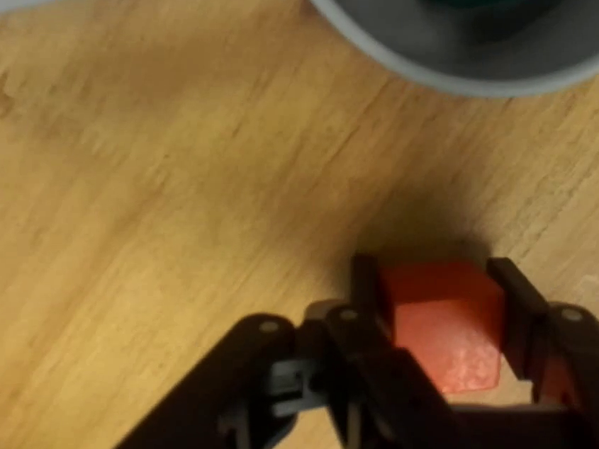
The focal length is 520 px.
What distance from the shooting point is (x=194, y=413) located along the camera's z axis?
0.092 meters

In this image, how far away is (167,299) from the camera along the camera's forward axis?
16.7 cm

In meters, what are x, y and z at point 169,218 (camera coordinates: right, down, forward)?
(-0.039, -0.002, 0.159)

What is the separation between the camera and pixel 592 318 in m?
0.121

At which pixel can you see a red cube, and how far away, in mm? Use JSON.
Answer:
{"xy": [449, 342], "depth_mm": 143}

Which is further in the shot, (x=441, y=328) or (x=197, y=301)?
(x=197, y=301)

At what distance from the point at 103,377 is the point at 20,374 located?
0.081ft

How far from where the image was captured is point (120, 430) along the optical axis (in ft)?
0.591

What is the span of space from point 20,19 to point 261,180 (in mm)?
74

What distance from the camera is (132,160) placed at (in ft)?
0.503

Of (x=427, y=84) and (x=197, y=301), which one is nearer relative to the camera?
(x=427, y=84)

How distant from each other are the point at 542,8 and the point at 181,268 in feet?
0.405

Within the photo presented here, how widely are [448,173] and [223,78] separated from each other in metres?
0.073

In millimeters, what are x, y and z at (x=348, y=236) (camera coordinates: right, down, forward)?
(16, 4, 163)

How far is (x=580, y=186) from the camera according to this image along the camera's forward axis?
162 mm

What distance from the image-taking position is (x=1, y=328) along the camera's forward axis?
0.547 feet

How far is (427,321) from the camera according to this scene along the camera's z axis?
0.462 feet

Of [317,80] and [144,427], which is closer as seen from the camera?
[144,427]
